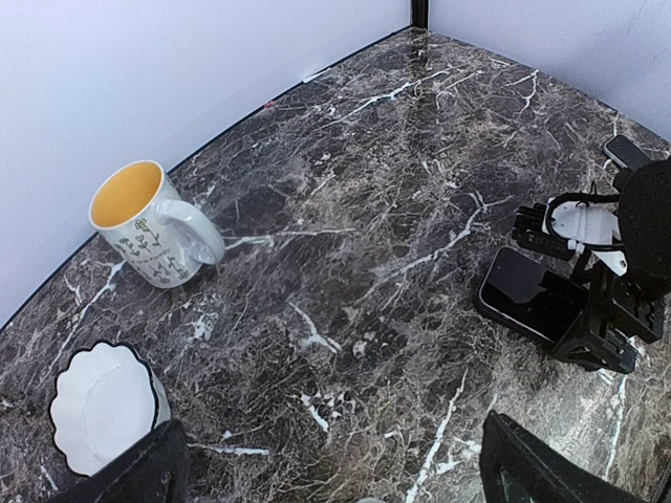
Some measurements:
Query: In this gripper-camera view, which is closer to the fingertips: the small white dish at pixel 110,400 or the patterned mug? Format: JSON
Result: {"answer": "patterned mug"}
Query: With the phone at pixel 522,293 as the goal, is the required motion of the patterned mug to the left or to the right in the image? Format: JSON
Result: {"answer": "right"}
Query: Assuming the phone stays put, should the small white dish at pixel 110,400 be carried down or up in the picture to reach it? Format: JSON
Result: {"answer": "up"}
